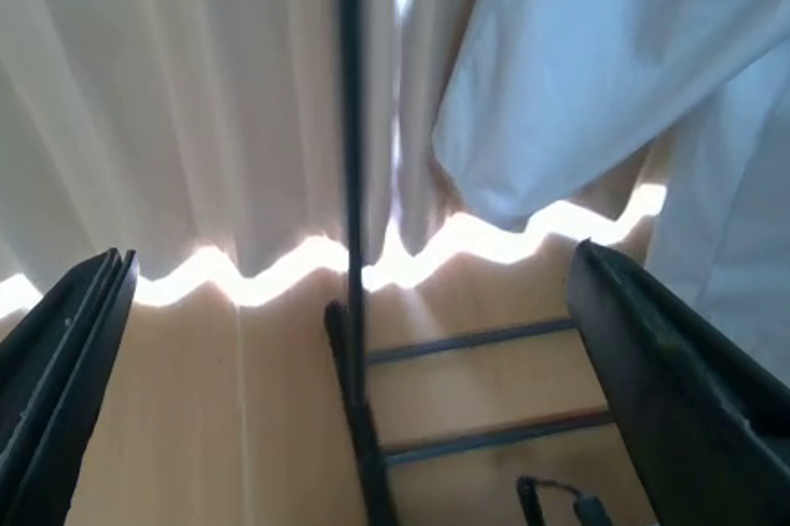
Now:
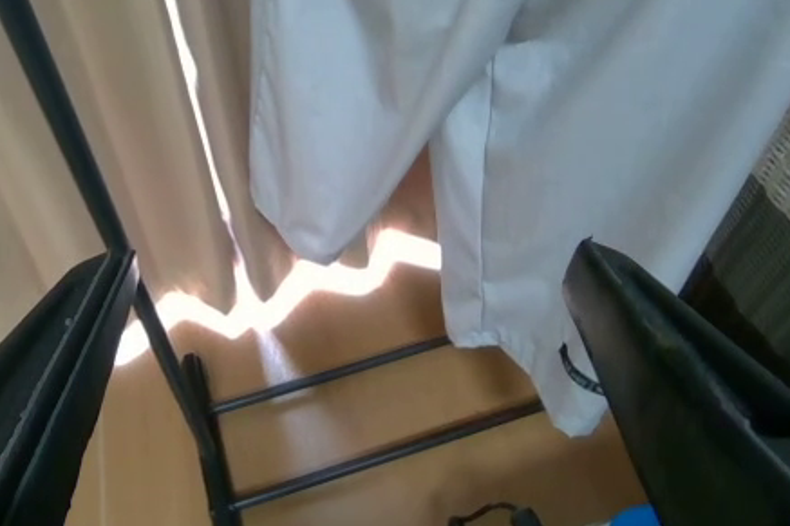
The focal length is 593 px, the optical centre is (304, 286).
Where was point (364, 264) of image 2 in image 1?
[521, 230]
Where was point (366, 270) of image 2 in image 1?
[520, 236]
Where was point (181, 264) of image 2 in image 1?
[332, 209]
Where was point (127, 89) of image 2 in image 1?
[329, 17]
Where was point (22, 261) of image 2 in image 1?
[181, 189]
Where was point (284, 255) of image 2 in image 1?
[440, 211]
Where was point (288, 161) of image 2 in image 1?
[501, 111]
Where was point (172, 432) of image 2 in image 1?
[314, 379]
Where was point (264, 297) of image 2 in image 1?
[414, 251]
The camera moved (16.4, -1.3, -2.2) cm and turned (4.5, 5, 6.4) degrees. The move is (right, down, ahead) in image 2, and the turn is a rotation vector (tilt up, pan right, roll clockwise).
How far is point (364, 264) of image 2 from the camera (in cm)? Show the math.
In image 1: (521, 230)
Lens distortion: small
With the camera's turn undone = (521, 230) rotated by (-4.5, -5, -6.4) degrees = (458, 257)
Parallax in x = 458 - 364 = 94 px
Pixels from centre = 458 - 304 = 154 px
Depth = (focal length × move right - pixels from centre × move ahead) / parallax = (593 × 16.4 - 154 × (-2.2)) / 94 = (9725.2 - (-338.8)) / 94 = 10064 / 94 = 107.1 cm
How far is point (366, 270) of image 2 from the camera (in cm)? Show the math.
In image 1: (520, 236)
Lens distortion: small
With the camera's turn undone = (520, 236) rotated by (-4.5, -5, -6.4) degrees = (458, 263)
Parallax in x = 458 - 366 = 92 px
Pixels from centre = 458 - 304 = 154 px
Depth = (focal length × move right - pixels from centre × move ahead) / parallax = (593 × 16.4 - 154 × (-2.2)) / 92 = (9725.2 - (-338.8)) / 92 = 10064 / 92 = 109.4 cm
